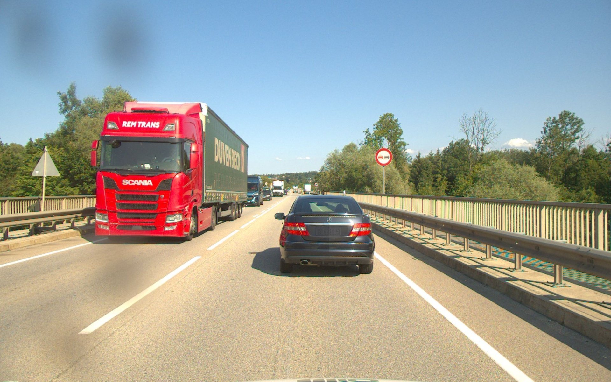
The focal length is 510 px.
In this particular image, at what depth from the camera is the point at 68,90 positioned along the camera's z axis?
224 ft

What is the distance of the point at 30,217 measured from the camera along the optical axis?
1388 cm

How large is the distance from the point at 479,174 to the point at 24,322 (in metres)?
50.6

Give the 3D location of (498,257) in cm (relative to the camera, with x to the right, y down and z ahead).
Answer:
(364, 128, 993)

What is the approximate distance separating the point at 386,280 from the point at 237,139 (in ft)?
57.9

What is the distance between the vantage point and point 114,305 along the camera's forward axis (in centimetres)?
672

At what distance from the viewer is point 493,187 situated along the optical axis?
47.7 m

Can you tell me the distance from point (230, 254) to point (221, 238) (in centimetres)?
370

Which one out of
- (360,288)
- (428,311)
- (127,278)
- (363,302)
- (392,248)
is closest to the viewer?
(428,311)

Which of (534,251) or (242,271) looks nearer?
(534,251)

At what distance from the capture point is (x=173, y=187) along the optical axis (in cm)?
1391

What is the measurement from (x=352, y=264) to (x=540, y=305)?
2831 millimetres

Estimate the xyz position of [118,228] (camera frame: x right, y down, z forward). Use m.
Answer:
(-5.23, 1.05, 14.00)

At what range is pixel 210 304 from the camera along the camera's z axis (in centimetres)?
681

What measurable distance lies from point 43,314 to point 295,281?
3756 mm

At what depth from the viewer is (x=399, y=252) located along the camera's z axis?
1254cm

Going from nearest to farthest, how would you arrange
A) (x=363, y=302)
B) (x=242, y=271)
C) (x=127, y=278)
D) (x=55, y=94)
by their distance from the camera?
1. (x=363, y=302)
2. (x=127, y=278)
3. (x=242, y=271)
4. (x=55, y=94)

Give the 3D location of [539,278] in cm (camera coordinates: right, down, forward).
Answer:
(343, 130, 770)

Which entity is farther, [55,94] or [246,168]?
[55,94]

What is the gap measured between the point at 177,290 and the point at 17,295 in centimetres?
223

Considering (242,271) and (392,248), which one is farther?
(392,248)

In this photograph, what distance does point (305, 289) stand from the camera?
7890 millimetres

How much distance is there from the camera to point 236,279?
8.75m
